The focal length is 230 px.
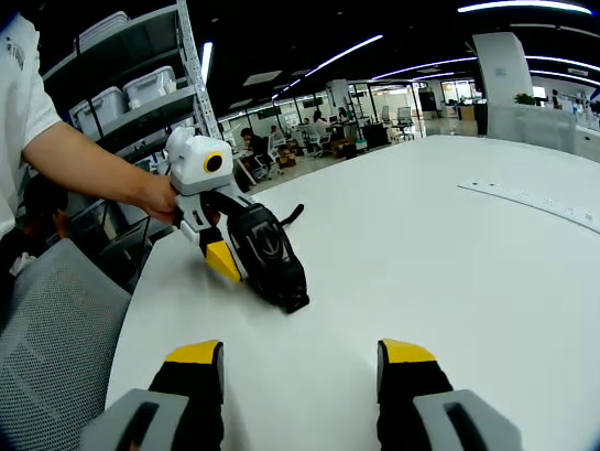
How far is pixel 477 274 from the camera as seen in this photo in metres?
0.162

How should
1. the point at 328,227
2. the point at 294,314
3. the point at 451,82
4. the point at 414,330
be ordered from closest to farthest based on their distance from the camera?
the point at 414,330 < the point at 294,314 < the point at 328,227 < the point at 451,82

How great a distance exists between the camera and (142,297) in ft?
0.961

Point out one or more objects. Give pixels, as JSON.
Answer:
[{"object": "grey mesh chair", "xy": [33, 335]}, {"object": "metal shelving rack", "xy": [191, 71]}]

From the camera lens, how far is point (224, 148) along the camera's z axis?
26.2 cm

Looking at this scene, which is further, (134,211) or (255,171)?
(255,171)

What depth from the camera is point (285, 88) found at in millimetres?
5233

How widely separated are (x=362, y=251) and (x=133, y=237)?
3.640ft

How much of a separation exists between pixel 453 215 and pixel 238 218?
264 mm

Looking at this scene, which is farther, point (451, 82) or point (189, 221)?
point (451, 82)

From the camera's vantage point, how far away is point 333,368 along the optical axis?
0.443 feet

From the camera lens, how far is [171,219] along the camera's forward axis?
0.998 ft

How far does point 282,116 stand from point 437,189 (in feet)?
18.868

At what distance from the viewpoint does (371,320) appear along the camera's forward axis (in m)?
0.164

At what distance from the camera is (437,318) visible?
143mm

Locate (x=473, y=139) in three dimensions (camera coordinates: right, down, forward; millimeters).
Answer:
(671, -341, 673)

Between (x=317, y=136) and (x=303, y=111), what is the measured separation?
1050mm

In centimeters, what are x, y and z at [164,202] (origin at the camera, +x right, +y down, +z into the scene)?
(-18.6, -3.3, 28.2)
